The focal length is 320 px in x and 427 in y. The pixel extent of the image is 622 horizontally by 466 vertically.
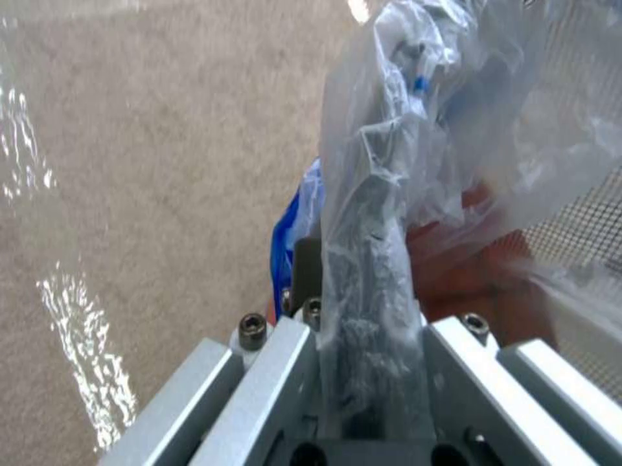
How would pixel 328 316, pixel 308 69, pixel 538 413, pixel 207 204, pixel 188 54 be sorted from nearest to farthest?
pixel 538 413
pixel 328 316
pixel 207 204
pixel 188 54
pixel 308 69

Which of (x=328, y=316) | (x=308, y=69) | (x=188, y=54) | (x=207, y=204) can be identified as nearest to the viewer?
(x=328, y=316)

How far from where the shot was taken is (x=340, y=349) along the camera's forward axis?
0.095 m

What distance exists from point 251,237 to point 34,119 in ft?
0.867

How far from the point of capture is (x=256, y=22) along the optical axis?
53.5 cm

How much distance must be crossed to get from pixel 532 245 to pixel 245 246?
0.300 meters

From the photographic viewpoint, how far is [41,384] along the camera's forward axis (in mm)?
285

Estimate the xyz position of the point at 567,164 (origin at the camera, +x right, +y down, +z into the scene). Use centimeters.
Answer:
(12.9, -2.6, 16.0)

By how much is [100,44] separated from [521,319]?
519mm

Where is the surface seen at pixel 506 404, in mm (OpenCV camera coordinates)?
(40, 27, 66)

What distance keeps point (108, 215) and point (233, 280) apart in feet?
0.489

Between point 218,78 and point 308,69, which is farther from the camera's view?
point 308,69

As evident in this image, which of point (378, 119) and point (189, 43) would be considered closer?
point (378, 119)

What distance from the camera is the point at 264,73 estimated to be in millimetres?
505

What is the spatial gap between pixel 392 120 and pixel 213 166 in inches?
13.99

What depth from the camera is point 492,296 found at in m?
0.203

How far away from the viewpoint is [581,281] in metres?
0.187

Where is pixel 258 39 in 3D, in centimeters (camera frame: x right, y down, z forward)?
(-8.9, -24.1, 52.5)

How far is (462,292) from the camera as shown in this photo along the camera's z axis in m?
0.204

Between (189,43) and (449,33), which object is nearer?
(449,33)

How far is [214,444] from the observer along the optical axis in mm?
61

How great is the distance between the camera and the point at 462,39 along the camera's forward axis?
0.119 m

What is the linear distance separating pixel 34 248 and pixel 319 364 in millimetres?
360
